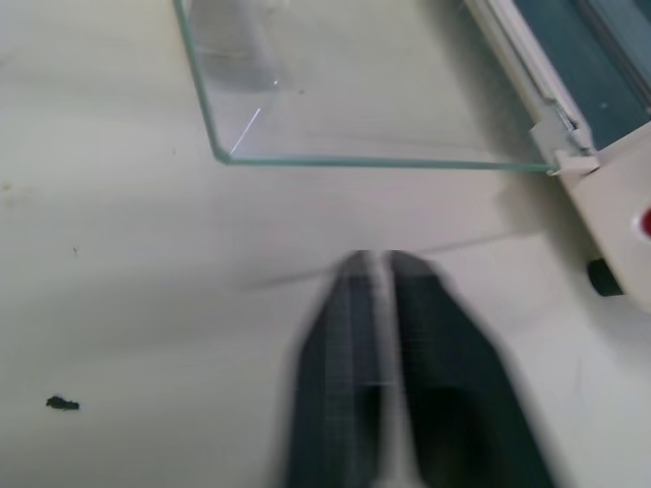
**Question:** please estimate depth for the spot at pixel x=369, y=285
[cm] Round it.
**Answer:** Roughly 8cm.

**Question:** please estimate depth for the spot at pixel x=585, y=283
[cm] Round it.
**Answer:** Roughly 19cm.

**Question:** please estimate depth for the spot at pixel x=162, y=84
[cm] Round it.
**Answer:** Roughly 13cm.

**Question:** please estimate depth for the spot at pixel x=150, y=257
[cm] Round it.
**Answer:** Roughly 11cm.

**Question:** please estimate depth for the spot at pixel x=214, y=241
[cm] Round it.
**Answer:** Roughly 12cm.

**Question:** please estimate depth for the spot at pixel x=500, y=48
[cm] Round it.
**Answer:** Roughly 18cm.

